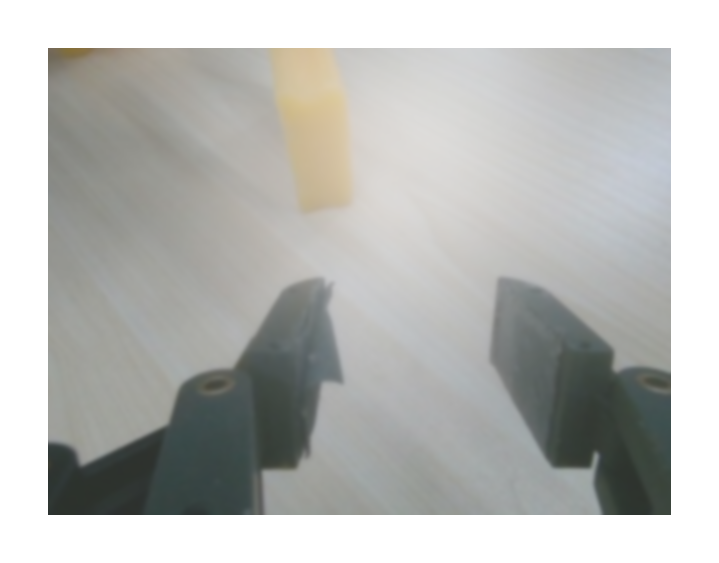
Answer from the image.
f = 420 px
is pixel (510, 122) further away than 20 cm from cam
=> Yes.
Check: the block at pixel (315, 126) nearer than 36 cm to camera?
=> Yes.
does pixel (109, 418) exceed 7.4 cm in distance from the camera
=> Yes.
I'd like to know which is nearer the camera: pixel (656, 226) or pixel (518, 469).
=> Pixel (518, 469).
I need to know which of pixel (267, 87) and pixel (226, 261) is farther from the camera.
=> Pixel (267, 87).
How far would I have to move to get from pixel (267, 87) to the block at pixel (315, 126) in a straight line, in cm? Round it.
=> 13 cm.
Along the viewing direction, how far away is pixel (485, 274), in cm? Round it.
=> 20 cm.
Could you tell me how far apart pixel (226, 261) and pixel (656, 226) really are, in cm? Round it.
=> 22 cm.
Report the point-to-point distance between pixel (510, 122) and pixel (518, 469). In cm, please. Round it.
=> 21 cm.
